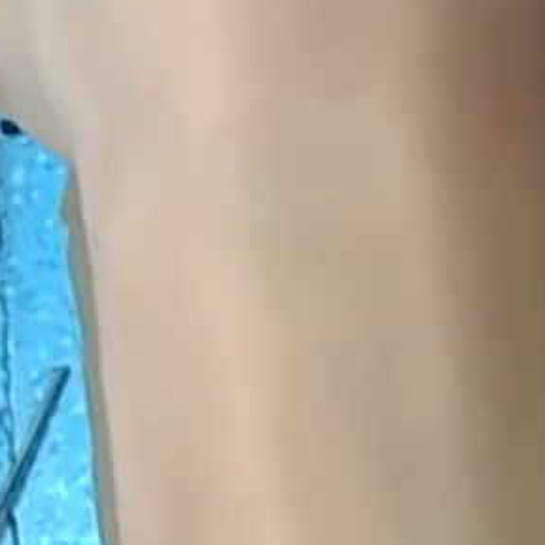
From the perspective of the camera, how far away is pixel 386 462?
0.09m

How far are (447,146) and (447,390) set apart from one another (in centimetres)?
1.9

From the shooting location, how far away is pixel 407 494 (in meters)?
0.09

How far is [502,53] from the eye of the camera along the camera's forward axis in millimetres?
102

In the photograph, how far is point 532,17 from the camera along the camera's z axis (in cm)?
10.6

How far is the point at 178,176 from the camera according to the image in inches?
4.16

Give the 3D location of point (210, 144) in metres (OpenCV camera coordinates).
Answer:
(-0.005, -0.010, 0.103)

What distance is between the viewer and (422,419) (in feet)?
0.30

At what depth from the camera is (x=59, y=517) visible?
24.2cm

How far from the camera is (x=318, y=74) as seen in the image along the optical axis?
0.10m

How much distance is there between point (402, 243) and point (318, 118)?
1.2 centimetres

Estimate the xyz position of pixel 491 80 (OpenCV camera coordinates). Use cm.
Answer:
(1.8, -1.5, 10.0)

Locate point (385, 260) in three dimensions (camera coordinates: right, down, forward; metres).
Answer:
(0.009, -0.001, 0.095)

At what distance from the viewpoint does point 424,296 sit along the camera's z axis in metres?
0.09
